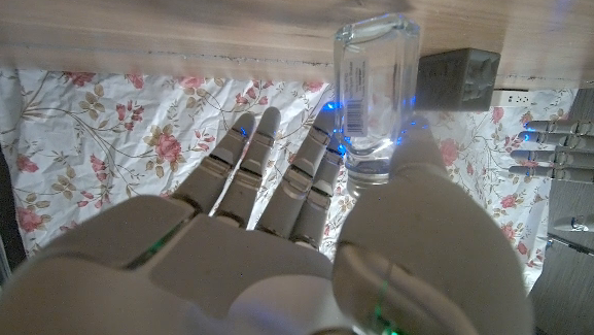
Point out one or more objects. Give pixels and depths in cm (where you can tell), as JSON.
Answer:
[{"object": "block", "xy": [460, 77], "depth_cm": 22.7}, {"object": "shaker", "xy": [376, 94]}]

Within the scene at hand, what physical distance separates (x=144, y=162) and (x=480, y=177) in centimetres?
102.3

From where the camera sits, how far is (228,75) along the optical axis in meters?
0.48

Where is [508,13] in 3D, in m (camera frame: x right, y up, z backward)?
(0.126, 0.084, -0.140)

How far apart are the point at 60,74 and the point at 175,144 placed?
9.39 inches

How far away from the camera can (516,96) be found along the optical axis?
2.300ft

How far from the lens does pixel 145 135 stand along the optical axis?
20.36 inches

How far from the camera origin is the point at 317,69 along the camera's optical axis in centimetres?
36.9

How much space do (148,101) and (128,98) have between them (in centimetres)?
3.9

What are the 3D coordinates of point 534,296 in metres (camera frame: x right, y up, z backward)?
(1.763, -0.885, -1.674)

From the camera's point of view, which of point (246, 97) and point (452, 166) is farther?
point (452, 166)

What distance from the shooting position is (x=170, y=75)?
498 mm

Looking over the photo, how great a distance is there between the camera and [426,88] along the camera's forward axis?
10.12 inches

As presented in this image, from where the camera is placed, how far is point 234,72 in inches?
16.74

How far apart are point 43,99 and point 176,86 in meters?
0.25

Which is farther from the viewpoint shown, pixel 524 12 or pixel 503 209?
pixel 503 209

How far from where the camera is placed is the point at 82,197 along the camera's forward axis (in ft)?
1.69

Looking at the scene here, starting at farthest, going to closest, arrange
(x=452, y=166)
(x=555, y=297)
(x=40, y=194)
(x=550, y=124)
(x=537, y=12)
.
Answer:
(x=555, y=297), (x=452, y=166), (x=40, y=194), (x=550, y=124), (x=537, y=12)
